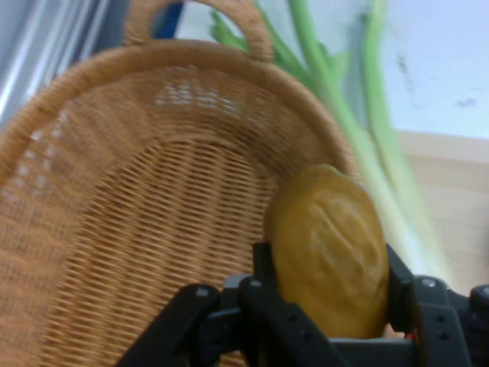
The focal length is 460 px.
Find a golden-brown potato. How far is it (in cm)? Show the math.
Position in the image: (329, 248)
Endpoints: (275, 270), (385, 240)
Size in pixels = √((385 − 275)² + (270 − 240)²) = 114 px
True size ≈ 3.9 cm
Distance = focal length × true size ÷ size in pixels = 460 × 3.9 ÷ 114 = 15.7 cm
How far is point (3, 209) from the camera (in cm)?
35.6
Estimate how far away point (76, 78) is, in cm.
37.0
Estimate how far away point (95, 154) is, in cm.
38.6
